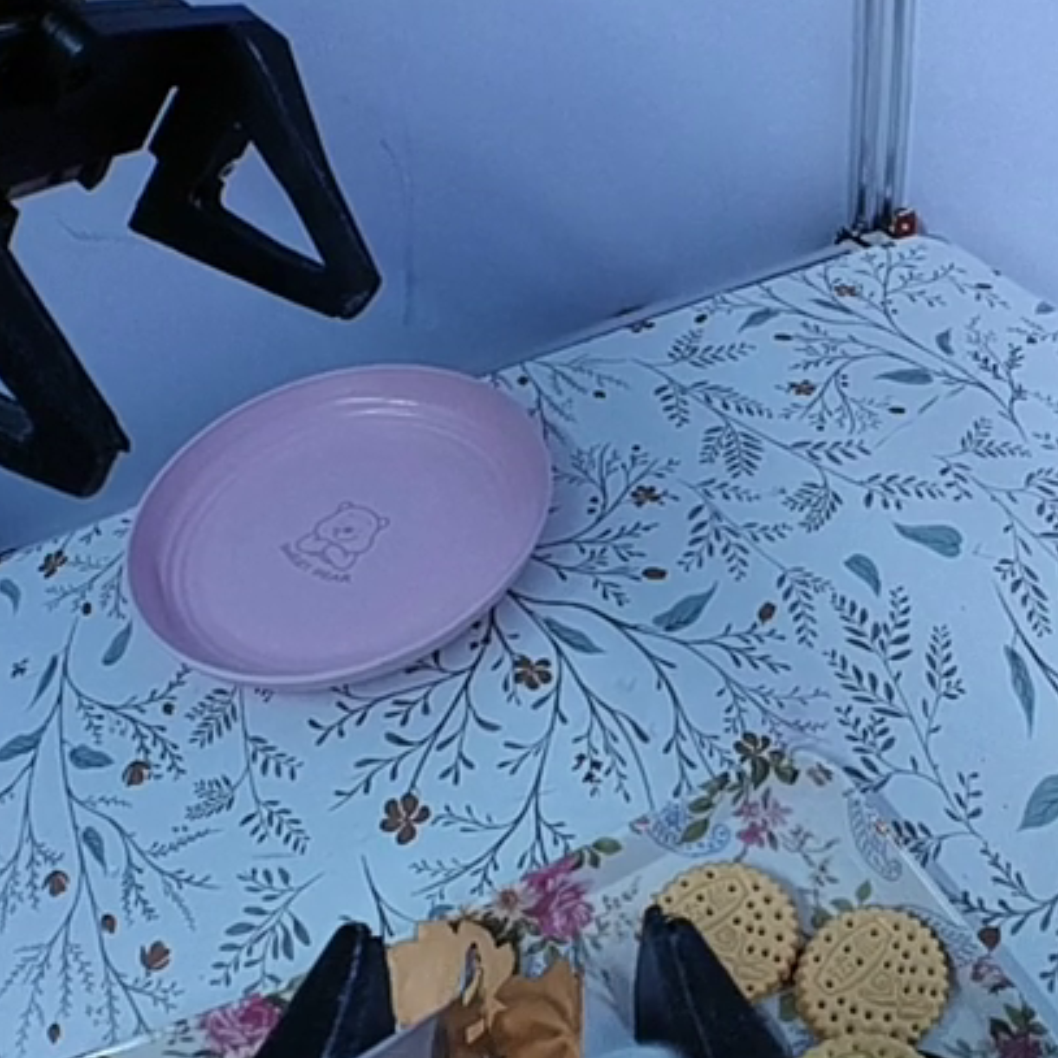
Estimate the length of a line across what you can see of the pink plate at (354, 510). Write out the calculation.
Actual size ≈ 19.4 cm
Opposite edges: (131, 597), (548, 458)
Size in pixels = sqrt((548 - 131)^2 + (597 - 458)^2) = 440 px
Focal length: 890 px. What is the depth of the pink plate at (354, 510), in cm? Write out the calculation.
Distance = focal length * actual size / size in pixels = 890 * 19.4 / 440 = 39.2 cm
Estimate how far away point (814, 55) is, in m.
0.514
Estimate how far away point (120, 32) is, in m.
0.162
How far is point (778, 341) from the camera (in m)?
0.473
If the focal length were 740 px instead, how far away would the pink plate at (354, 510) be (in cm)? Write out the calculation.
Distance = focal length * actual size / size in pixels = 740 * 19.4 / 440 = 32.6 cm
